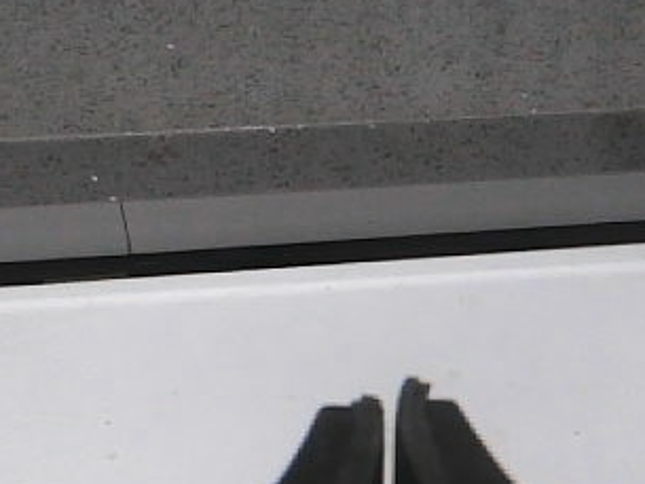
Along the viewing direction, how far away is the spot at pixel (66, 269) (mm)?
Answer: approximately 572 millimetres
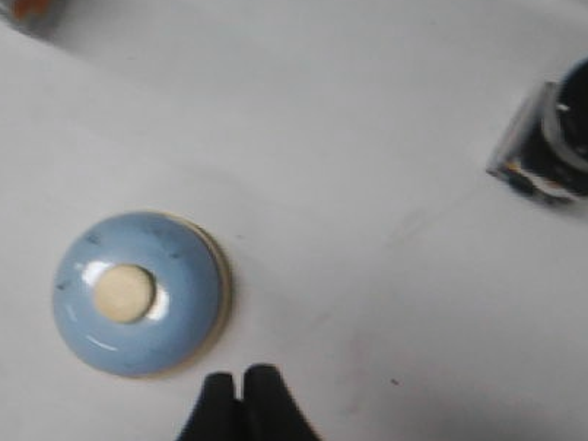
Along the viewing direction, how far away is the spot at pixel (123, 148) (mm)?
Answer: approximately 273 millimetres
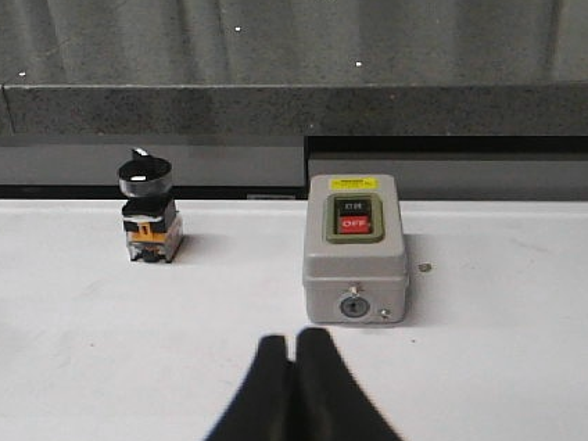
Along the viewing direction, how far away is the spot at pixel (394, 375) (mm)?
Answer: approximately 360 millimetres
